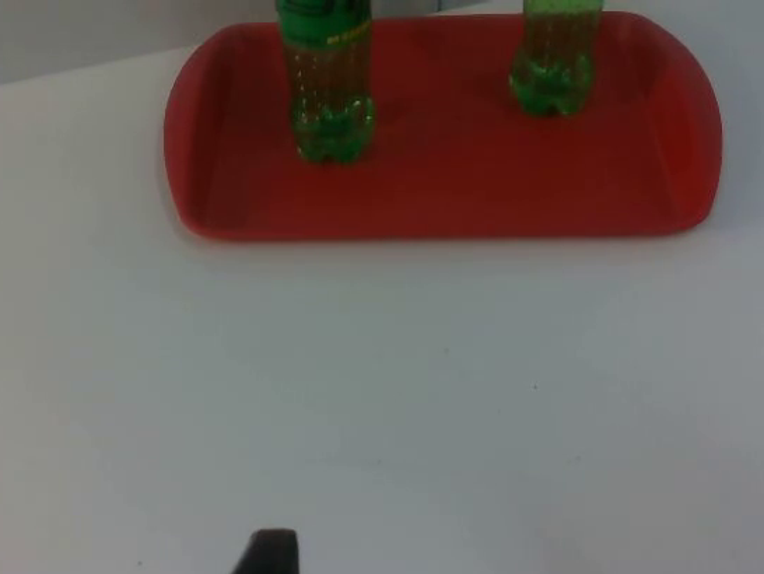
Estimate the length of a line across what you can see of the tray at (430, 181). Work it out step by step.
Physical span: about 38.1 cm
Edges: (164, 131), (721, 123)
Span in pixels = sqrt((721 - 164)^2 + (131 - 123)^2) = 557 px
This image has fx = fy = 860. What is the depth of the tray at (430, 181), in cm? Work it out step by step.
Distance from the camera = focal length * physical span / span in pixels = 860 * 38.1 / 557 = 58.8 cm
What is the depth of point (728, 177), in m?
0.586
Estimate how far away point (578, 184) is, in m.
0.584
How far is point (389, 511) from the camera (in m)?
0.440
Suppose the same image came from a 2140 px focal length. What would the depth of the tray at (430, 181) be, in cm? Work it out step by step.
Distance from the camera = focal length * physical span / span in pixels = 2140 * 38.1 / 557 = 146.4 cm
